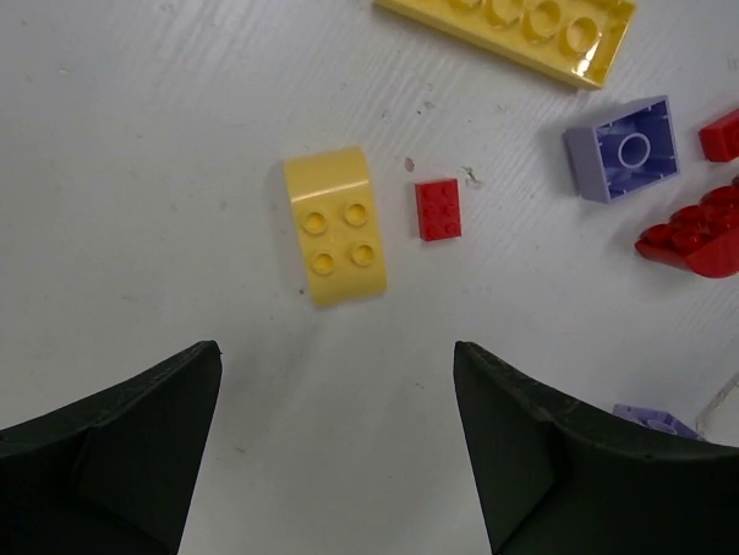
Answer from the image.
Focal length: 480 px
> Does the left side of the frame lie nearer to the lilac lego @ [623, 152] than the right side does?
No
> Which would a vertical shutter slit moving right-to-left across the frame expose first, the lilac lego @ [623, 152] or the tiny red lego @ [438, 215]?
The lilac lego
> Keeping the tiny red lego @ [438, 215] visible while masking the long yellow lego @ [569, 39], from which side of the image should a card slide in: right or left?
Right
